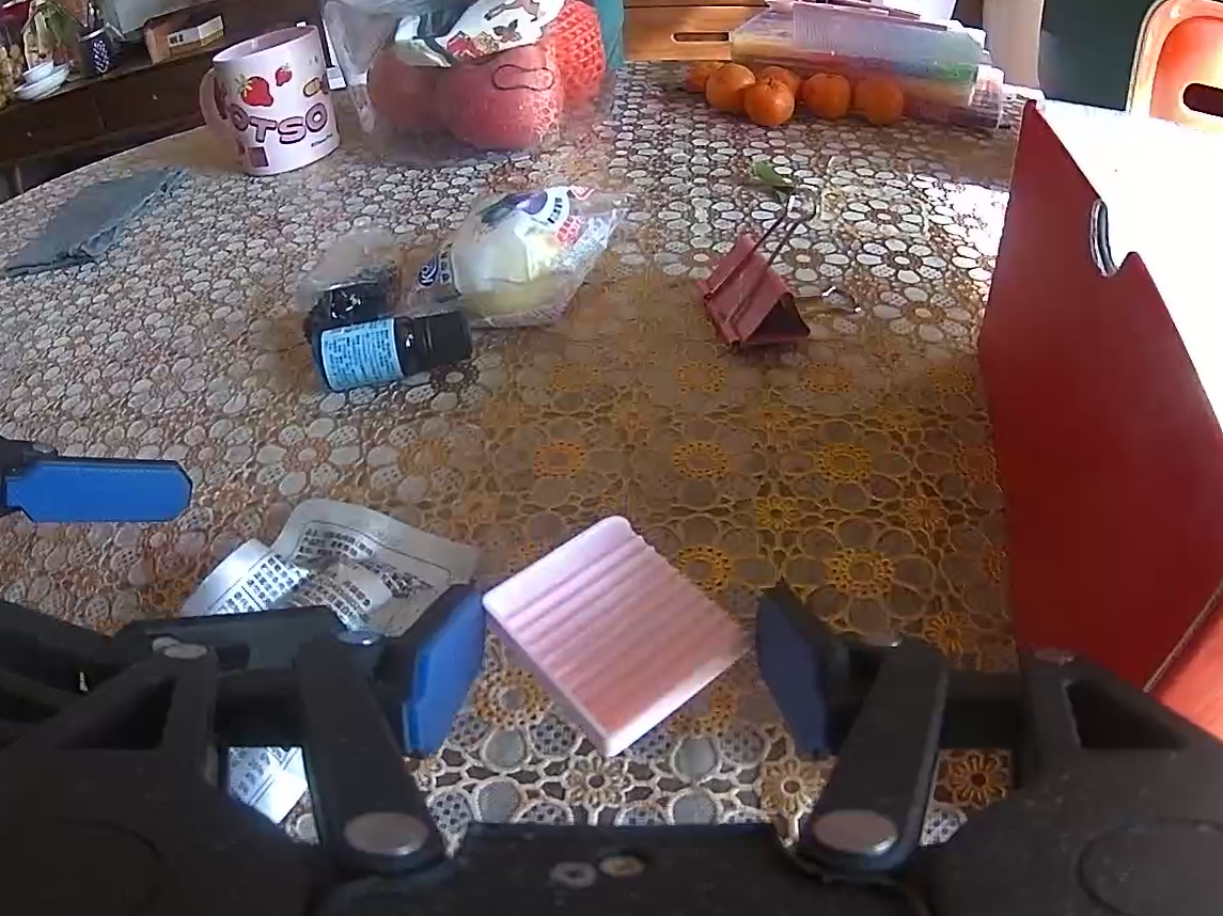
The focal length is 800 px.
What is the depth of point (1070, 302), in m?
0.194
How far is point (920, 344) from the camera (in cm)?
31.4
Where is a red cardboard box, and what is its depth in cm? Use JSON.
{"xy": [1118, 467], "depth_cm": 15.1}
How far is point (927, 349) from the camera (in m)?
0.312
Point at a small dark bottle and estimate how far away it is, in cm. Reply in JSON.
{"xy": [394, 347], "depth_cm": 30.3}
